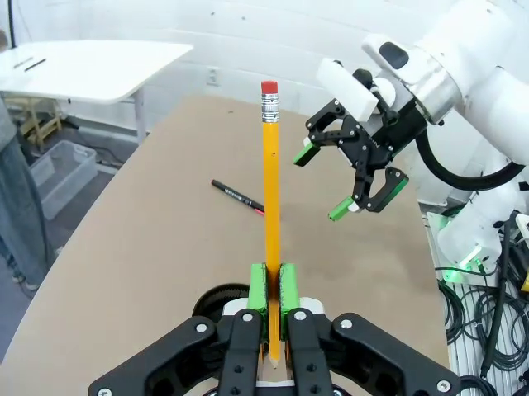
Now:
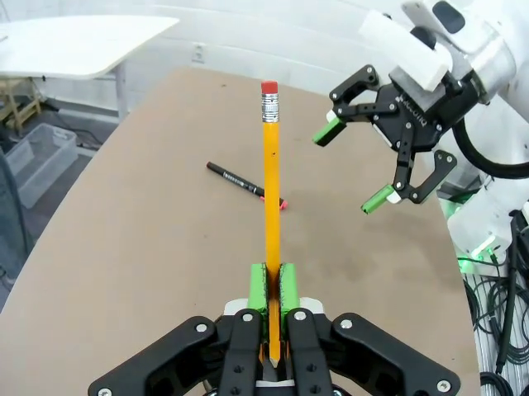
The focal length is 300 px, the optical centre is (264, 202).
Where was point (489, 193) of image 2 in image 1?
[474, 206]
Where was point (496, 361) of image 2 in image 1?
[481, 366]
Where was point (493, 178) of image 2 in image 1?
[475, 192]
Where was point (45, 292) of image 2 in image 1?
[75, 279]
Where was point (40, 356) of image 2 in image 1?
[67, 330]
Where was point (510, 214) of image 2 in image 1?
[495, 225]
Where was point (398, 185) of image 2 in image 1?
[356, 196]
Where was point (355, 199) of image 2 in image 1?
hidden
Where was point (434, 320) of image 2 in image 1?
[405, 317]
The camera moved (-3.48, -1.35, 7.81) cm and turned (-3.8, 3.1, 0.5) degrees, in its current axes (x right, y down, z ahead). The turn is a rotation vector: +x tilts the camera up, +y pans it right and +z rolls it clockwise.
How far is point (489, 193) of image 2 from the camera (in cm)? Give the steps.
Same point in image 1: (474, 206)
Lens distortion: too large to triangulate
Depth ≈ 53.0 cm
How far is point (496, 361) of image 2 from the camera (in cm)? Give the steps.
Same point in image 1: (481, 366)
Lens distortion: too large to triangulate
Depth ≈ 41.8 cm
